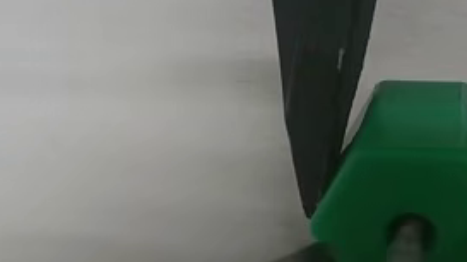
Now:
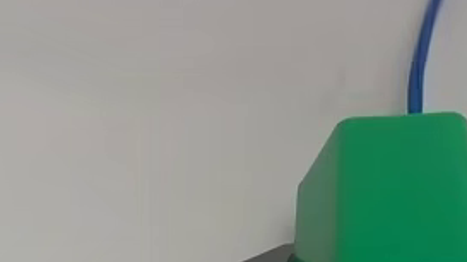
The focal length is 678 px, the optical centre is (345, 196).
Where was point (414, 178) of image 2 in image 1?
moved
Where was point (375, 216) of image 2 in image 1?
moved
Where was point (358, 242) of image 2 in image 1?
moved
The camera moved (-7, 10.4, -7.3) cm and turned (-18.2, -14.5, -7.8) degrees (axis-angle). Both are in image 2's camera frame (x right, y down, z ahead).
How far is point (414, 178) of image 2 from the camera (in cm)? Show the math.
In image 1: it moved, so can't triangulate
Depth by eye ~ 8.7 cm
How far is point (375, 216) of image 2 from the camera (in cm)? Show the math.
In image 1: it moved, so can't triangulate
Depth by eye ~ 8.3 cm
